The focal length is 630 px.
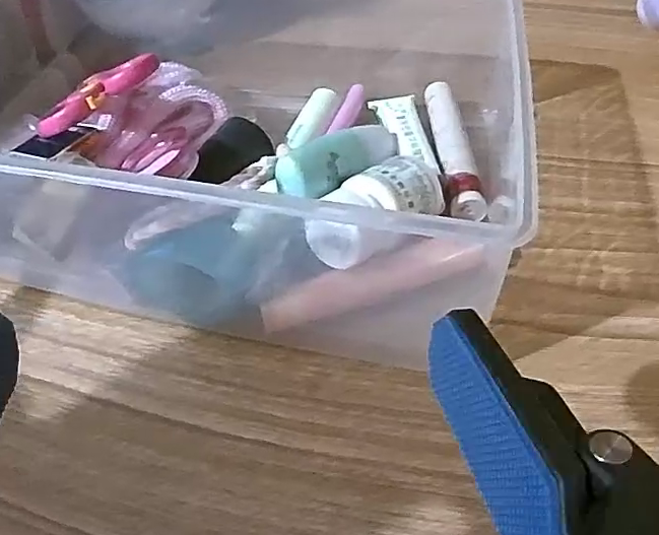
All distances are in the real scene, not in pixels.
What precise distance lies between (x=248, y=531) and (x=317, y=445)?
1.41 inches

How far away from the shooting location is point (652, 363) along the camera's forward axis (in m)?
0.206

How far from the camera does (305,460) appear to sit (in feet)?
0.637

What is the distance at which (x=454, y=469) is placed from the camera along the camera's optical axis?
0.620 ft

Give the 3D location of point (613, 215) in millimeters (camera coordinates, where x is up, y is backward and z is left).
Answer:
(18, -254, -125)

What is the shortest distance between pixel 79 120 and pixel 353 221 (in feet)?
0.523

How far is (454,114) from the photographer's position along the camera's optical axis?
28.2 centimetres

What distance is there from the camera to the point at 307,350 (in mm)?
221

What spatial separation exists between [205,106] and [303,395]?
0.146 metres

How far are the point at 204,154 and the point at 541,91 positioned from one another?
18.7 centimetres

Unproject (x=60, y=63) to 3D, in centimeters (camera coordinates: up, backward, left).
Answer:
(11.7, -32.7, 15.5)

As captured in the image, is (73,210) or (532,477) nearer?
(532,477)

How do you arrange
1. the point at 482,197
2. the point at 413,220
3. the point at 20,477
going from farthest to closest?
1. the point at 482,197
2. the point at 20,477
3. the point at 413,220

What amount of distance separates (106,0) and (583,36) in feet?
0.945

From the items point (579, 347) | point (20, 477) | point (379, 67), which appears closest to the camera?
point (20, 477)

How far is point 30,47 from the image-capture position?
0.992 feet

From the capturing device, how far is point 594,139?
0.944 feet

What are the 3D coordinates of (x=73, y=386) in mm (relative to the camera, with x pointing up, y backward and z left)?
(-46, -214, 91)

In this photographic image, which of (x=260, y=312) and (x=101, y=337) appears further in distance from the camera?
(x=101, y=337)

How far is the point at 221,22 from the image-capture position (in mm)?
299

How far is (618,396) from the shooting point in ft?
0.653

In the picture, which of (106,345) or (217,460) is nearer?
(217,460)

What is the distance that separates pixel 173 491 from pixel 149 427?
26 mm
